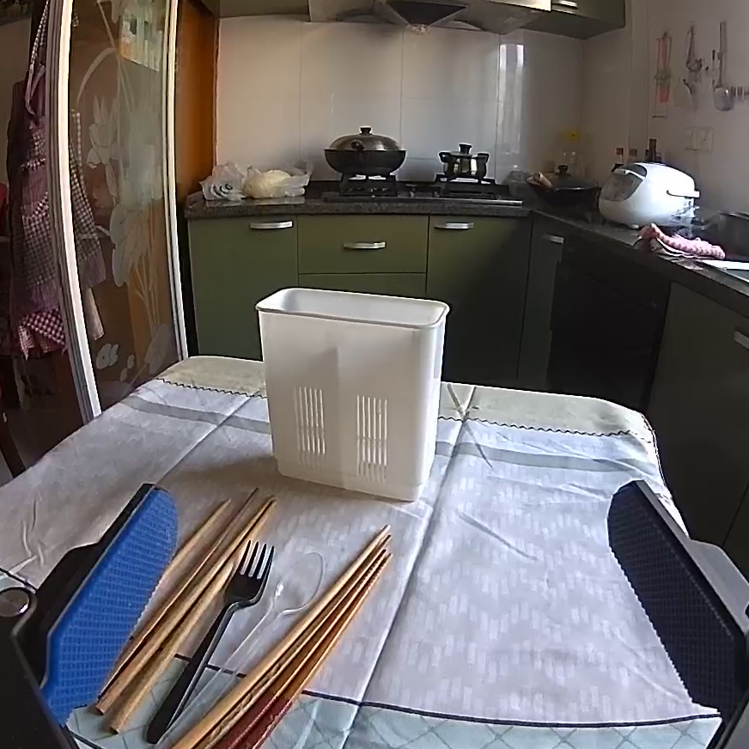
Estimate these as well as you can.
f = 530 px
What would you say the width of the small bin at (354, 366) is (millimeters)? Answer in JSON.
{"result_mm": 138}
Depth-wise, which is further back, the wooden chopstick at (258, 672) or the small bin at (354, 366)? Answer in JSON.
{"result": "small bin"}
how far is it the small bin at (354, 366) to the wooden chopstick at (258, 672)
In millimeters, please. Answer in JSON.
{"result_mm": 222}
